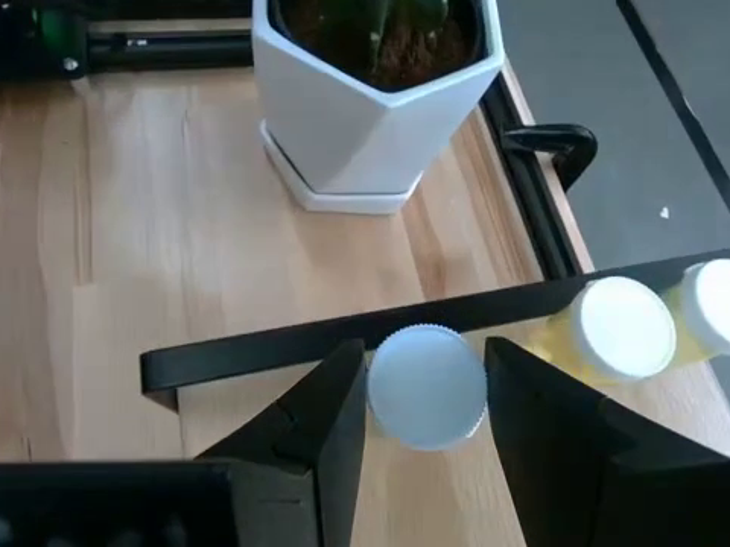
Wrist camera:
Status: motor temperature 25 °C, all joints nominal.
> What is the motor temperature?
25 °C
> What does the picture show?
A black gripper is around a white-capped container on a wooden surface, near two more white-capped containers, a black strip and a plant in a white pot.
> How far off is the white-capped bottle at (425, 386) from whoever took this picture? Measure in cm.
9.8
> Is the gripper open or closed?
The gripper is partly open, with its jaws around a white-capped container.
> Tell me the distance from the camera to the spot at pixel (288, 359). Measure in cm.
13.4
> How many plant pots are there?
There is one plant pot.
